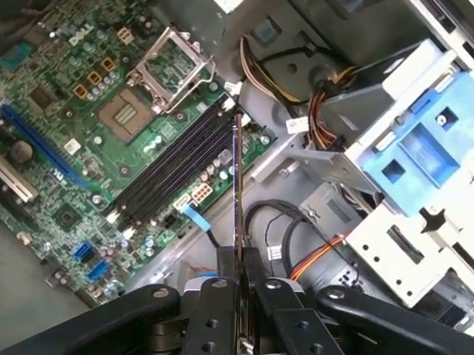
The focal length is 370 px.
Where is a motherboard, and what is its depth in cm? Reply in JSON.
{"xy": [93, 143], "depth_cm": 35.3}
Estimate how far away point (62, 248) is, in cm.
35.6
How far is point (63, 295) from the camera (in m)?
0.346
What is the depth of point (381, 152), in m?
0.211
